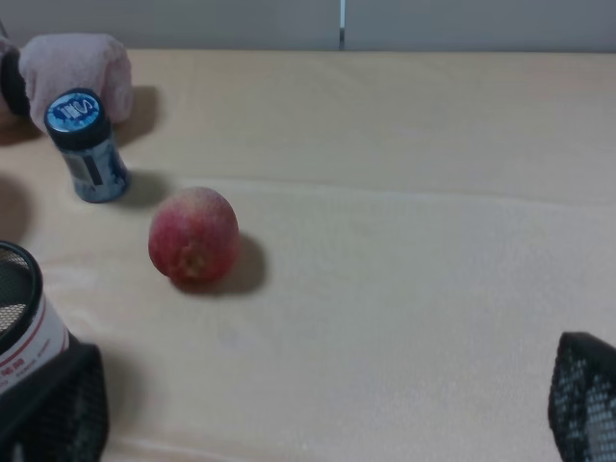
Question: What is the true length of the bottle located at (x=78, y=124), not its size in pixels in millimetres? Number only.
Answer: 96

Question: What gripper opening do I need for the red peach in millimetres? Number only.
Answer: 65

Question: width of the bottle located at (x=78, y=124) in millimetres? Number only.
Answer: 43

Question: Can you tell how far the bottle located at (x=78, y=124) is from the camera in millimetres? Number only.
Answer: 461

